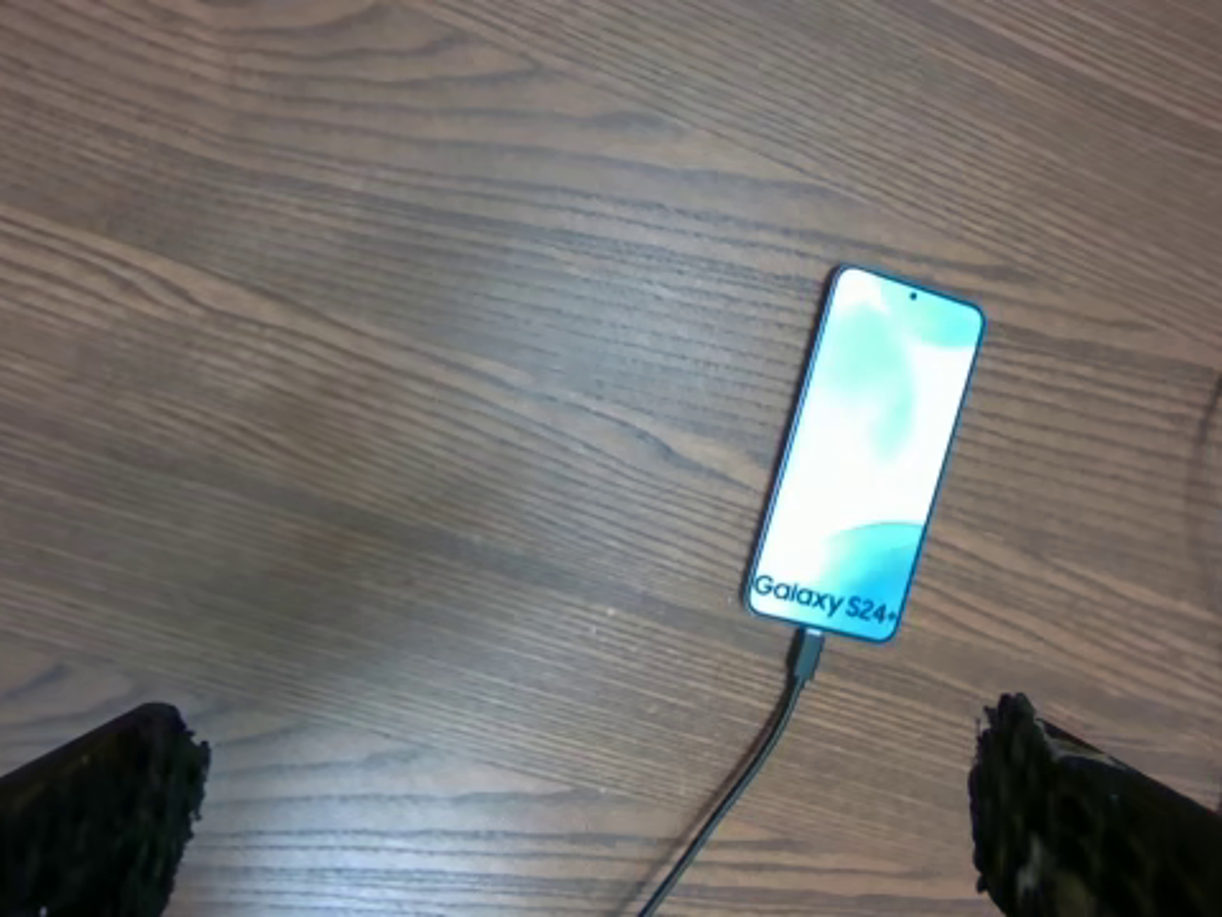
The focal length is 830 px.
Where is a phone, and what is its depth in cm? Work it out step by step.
Position in the image: (897, 332)
Edges: (815, 628), (913, 285)
Span in the image = √((913 − 815)² + (628 − 285)²) = 357 px
True span ≈ 15.7 cm
Depth = focal length × true span ÷ span in the image = 830 × 15.7 ÷ 357 = 36.5 cm
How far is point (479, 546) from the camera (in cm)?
34.5
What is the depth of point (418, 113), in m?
0.325
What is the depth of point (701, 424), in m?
0.357
